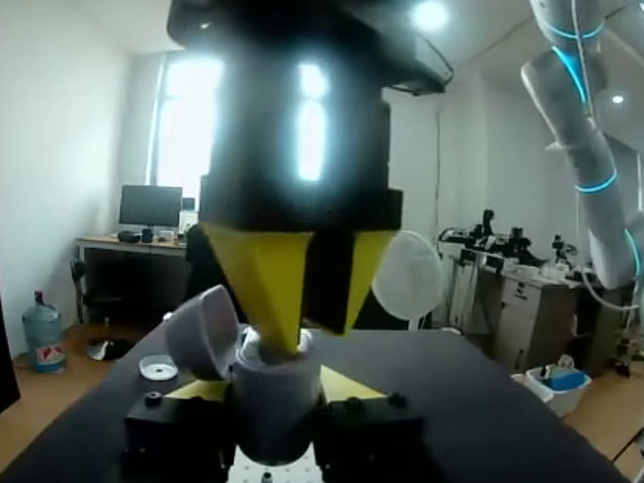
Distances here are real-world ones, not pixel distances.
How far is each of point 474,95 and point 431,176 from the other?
93.0cm

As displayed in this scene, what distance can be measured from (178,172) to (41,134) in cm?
136.9

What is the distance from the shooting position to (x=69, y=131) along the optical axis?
1.709 meters

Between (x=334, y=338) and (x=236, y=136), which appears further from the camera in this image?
(x=334, y=338)

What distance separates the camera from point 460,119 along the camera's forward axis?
278.4cm

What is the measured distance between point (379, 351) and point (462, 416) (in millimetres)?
249

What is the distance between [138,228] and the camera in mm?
2392

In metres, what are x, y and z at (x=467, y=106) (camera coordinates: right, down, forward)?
(1.419, -1.262, 2.731)

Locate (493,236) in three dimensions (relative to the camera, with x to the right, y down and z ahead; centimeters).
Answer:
(119.4, -3.9, 205.5)

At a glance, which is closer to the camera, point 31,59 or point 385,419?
point 385,419

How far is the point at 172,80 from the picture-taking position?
256.2 cm

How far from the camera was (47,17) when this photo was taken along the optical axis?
1.126m

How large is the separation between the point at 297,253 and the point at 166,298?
2765mm

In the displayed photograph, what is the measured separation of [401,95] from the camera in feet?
9.294

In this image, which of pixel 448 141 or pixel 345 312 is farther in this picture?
pixel 448 141

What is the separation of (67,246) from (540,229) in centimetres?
399.5

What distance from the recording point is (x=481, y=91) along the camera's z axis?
8.625 ft

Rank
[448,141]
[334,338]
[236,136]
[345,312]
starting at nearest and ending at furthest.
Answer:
[236,136] → [345,312] → [334,338] → [448,141]

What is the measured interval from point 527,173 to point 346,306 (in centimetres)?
321.1

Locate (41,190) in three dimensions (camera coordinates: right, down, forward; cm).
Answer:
(-176.3, -33.7, 150.5)

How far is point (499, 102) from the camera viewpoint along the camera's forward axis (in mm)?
2567

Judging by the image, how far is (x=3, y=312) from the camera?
1.190 m

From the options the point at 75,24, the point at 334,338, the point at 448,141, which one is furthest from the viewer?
the point at 448,141
